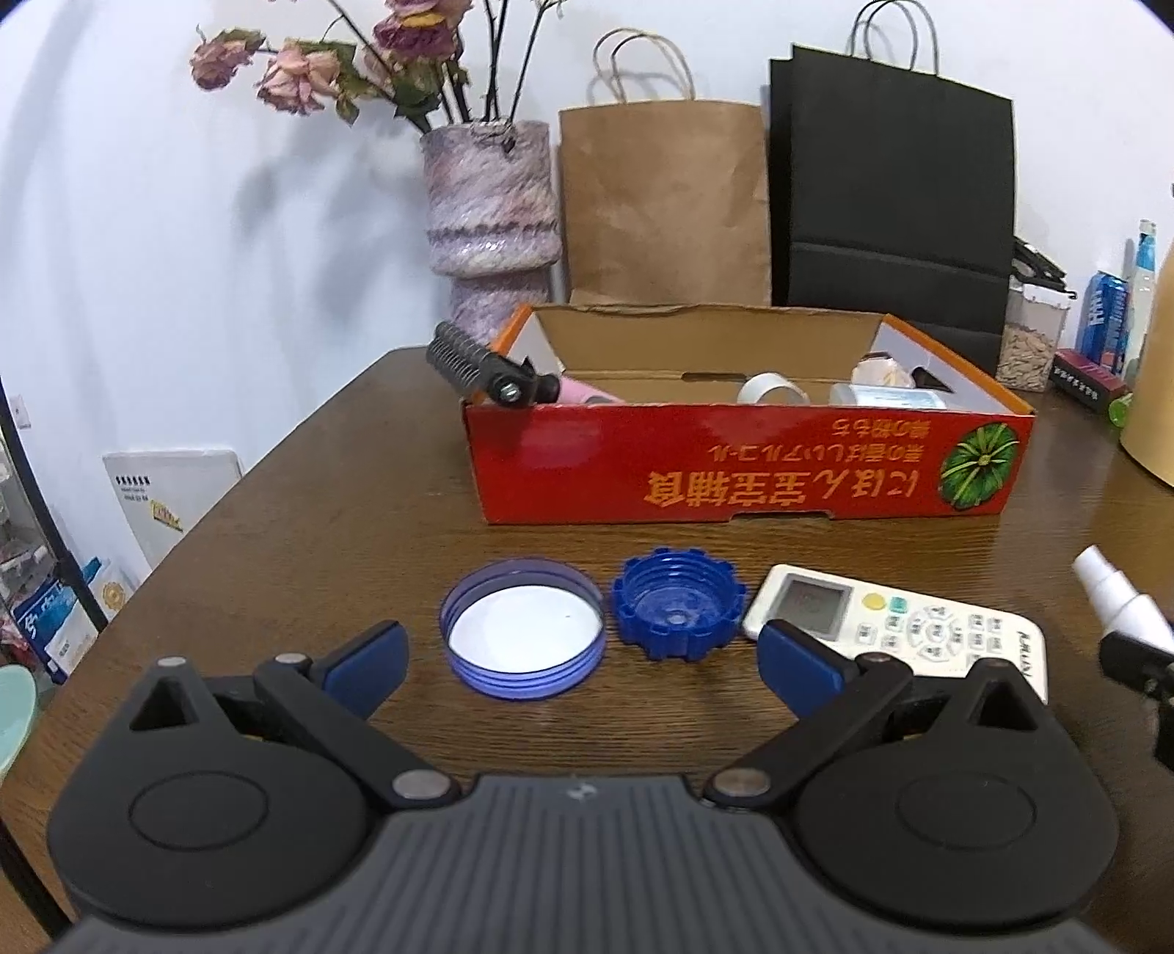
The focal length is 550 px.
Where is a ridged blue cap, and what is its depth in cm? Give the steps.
Position in the image: (674, 601)
Endpoints: (612, 603), (744, 606)
Span in pixels = sqrt((744 - 612)**2 + (606 - 603)**2) = 132 px
True span ~ 5.1 cm
Depth = focal length * true span / span in pixels = 550 * 5.1 / 132 = 21.2 cm
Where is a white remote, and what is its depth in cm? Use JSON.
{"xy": [939, 637], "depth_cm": 17.3}
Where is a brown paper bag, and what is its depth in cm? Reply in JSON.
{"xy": [666, 203], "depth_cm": 46.6}
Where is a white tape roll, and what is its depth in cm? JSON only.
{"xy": [764, 389], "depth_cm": 33.7}
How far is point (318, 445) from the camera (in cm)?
38.7
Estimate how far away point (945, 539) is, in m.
0.258
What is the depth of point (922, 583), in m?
0.232
